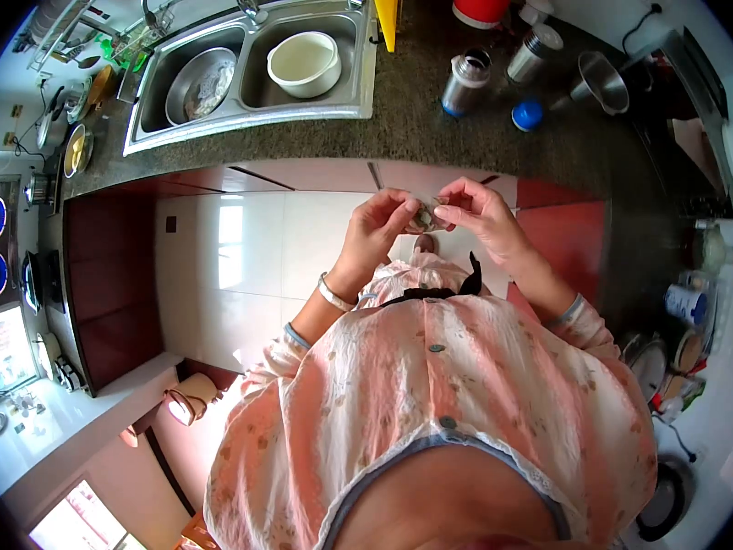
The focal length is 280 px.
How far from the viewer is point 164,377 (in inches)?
56.76

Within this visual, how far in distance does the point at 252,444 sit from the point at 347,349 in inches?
5.00

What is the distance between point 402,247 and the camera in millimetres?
1357

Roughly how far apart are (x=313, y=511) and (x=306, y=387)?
117mm

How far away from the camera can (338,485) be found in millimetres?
146

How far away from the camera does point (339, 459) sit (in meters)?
0.163

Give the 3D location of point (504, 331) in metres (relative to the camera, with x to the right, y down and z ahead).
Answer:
(0.137, 0.056, 0.251)

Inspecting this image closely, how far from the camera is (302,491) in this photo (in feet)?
0.465

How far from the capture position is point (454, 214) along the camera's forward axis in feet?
1.029

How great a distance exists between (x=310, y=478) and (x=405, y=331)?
0.623 feet

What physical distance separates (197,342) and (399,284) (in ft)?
5.586

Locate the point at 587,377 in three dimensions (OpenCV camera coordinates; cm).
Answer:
(19.9, 9.3, 18.2)

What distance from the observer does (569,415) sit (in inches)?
6.13

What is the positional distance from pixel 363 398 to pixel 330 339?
3.74 inches

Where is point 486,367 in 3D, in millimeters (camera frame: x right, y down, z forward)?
(103, 79, 216)

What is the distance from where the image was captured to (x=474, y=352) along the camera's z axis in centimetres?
23.5

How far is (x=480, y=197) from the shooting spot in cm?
31.5

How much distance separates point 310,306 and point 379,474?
0.230 m
